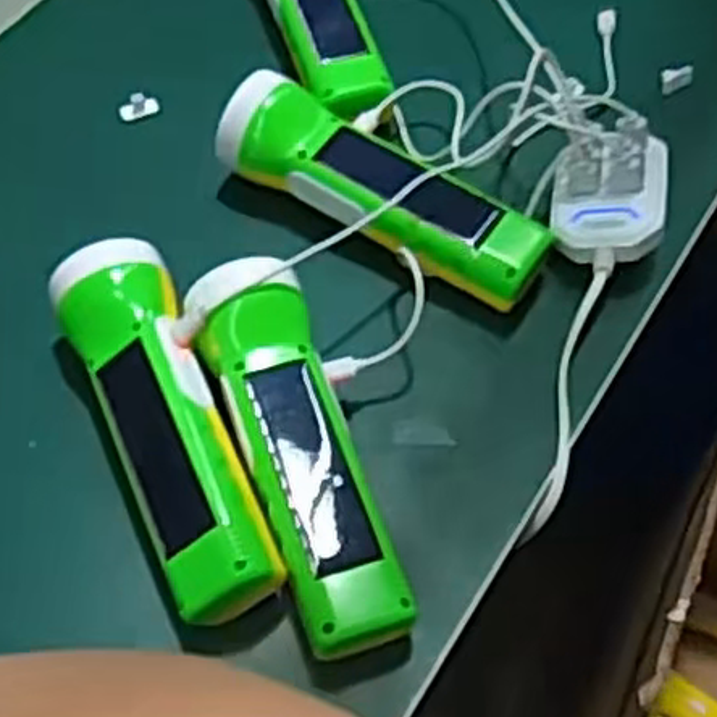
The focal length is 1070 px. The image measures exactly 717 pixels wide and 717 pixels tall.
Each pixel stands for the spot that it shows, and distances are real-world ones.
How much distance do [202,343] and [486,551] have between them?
0.15 m

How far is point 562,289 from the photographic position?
1.698 ft

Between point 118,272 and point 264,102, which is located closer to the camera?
point 118,272

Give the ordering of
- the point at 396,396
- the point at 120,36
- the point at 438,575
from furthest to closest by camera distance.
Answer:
the point at 120,36 > the point at 396,396 > the point at 438,575

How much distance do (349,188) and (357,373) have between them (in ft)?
0.30

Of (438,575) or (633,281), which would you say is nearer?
(438,575)

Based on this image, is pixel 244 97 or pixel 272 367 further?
pixel 244 97

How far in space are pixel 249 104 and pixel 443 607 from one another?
256 millimetres

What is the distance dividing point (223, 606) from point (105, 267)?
160 mm

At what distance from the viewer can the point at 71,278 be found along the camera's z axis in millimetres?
461

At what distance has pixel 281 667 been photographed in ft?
1.37

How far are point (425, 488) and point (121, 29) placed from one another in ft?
1.12

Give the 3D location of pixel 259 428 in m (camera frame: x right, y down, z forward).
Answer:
(-0.041, 0.029, 0.434)

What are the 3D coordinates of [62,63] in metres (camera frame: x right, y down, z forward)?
(-0.169, -0.168, 0.599)

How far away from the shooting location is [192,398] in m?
0.44

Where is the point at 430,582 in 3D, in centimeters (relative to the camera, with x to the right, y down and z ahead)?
(2.9, 9.2, 44.1)

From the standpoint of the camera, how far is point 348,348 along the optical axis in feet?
1.64

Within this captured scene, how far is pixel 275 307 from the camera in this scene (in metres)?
0.47

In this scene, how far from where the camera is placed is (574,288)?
514 millimetres

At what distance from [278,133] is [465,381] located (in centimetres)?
15.2

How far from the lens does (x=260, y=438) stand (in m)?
0.43

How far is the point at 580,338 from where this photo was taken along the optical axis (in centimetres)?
49.5

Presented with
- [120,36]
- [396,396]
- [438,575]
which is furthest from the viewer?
[120,36]
